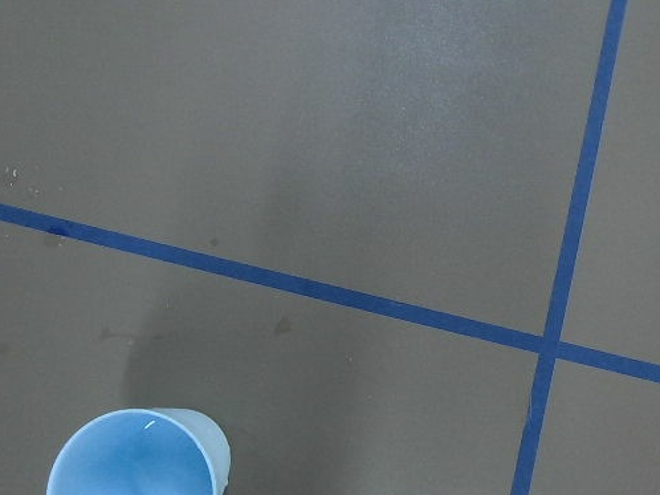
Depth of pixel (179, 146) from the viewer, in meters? 0.379 meters
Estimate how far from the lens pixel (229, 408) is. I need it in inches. 14.1 inches
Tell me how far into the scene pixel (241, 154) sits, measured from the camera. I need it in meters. 0.377 meters
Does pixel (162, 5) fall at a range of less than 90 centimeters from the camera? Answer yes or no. Yes
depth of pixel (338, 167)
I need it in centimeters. 37.3 centimeters
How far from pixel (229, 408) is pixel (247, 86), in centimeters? 19.5 centimeters
